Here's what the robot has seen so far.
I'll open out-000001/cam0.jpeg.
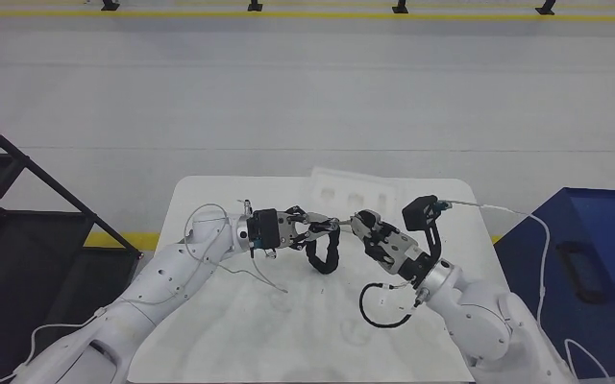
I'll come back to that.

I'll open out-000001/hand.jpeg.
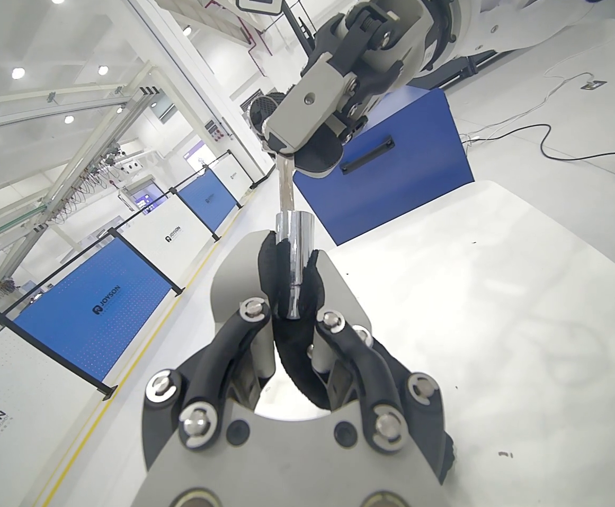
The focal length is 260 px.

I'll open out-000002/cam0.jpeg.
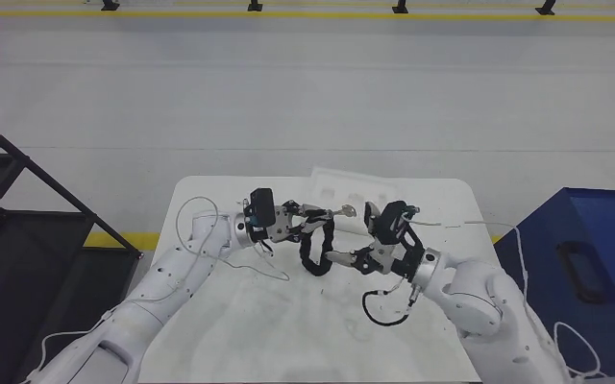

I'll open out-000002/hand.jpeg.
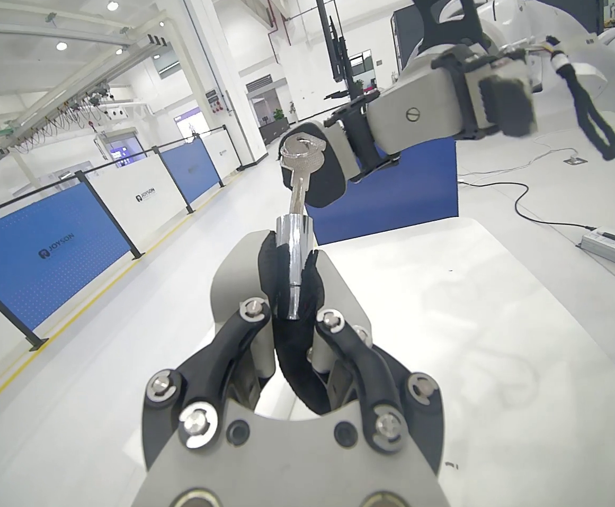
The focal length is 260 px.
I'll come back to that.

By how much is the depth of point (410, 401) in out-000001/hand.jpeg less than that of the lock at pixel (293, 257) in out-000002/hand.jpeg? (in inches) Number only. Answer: 2.0
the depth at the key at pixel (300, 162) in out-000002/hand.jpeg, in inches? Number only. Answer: 6.1
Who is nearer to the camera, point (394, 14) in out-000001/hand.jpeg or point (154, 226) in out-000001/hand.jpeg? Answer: point (394, 14) in out-000001/hand.jpeg
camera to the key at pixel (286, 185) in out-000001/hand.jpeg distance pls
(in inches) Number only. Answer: 5.5
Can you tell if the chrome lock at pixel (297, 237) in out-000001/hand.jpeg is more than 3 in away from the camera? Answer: Yes.
